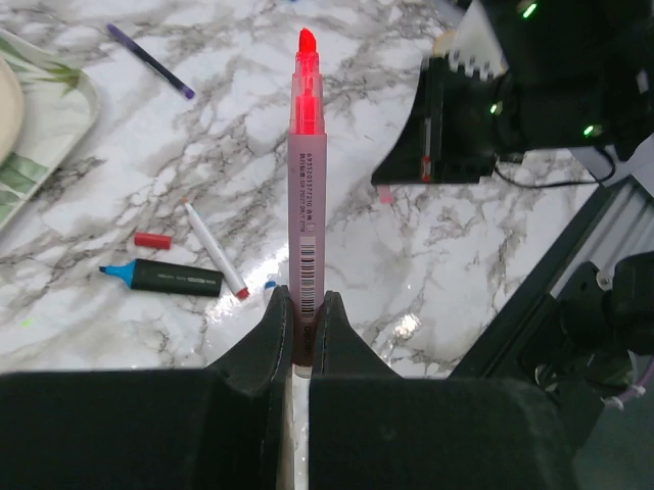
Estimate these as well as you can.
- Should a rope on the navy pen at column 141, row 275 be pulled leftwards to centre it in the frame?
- No.
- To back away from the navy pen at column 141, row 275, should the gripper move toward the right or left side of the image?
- Right.
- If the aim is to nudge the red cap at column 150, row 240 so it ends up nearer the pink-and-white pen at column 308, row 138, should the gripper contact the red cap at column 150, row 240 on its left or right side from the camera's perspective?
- Left.
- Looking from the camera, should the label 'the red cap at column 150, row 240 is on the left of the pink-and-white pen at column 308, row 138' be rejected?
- No.
